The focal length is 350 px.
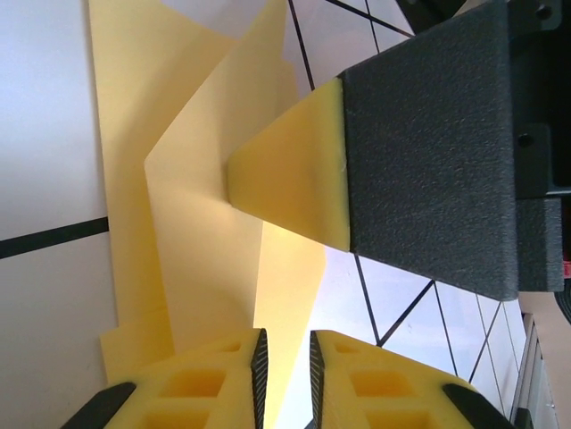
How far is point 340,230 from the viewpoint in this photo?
0.232 ft

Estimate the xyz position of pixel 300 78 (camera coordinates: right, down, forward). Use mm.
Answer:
(8, -69, 176)

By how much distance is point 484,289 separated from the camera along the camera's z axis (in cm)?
6.9

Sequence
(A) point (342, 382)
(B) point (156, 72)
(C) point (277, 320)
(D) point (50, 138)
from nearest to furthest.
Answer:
(A) point (342, 382), (D) point (50, 138), (B) point (156, 72), (C) point (277, 320)

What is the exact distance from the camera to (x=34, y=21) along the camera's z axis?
90 millimetres

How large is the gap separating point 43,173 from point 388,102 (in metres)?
0.083

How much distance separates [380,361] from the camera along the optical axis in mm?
72

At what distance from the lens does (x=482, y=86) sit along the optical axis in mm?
66

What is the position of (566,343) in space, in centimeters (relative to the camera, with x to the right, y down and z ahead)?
(44.6, 20.0, 55.1)

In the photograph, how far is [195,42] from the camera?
0.425ft

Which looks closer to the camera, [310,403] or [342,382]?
[342,382]

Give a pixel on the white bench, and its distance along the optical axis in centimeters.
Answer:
(45, 134), 8.8 centimeters

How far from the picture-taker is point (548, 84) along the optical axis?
0.255ft

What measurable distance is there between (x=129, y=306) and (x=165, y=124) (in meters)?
0.058

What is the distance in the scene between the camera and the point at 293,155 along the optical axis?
7.7 centimetres

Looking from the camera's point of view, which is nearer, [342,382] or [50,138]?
[342,382]

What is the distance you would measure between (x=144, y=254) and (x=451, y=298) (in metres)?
0.268
